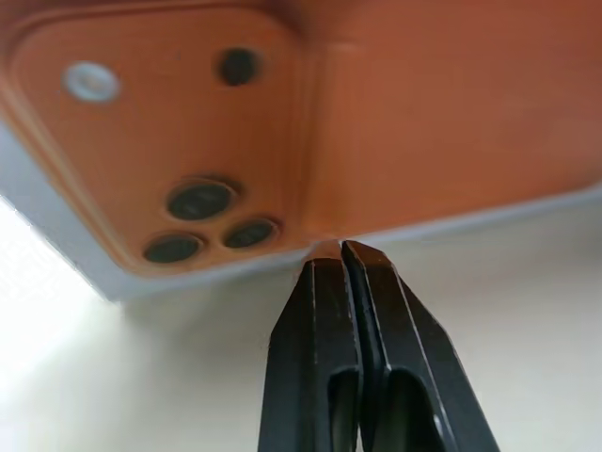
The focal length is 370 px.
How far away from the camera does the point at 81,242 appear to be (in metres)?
0.08

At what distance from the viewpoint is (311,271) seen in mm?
72

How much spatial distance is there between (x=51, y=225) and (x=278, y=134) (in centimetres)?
5.1

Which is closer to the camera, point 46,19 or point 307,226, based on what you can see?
point 46,19

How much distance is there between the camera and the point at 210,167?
0.07 meters

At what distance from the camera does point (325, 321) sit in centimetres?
6.2

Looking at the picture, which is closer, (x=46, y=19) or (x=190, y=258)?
(x=46, y=19)

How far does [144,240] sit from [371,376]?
5.7cm

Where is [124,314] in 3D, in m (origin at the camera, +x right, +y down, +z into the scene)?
(-0.052, 0.026, 0.108)

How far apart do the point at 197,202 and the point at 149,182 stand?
1.1cm

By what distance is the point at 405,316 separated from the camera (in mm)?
64

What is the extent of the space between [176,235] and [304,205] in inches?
1.21

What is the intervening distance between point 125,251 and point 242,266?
3.1cm

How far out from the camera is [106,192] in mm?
71

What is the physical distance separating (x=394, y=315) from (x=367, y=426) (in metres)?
0.02

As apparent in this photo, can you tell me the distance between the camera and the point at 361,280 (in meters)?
0.07

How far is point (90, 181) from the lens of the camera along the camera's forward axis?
0.224 feet

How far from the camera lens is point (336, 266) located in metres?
0.07

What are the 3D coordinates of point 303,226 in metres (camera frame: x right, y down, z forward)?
(0.001, 0.000, 0.095)

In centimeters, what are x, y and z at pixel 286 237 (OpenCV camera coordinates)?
(-0.4, 0.3, 9.7)
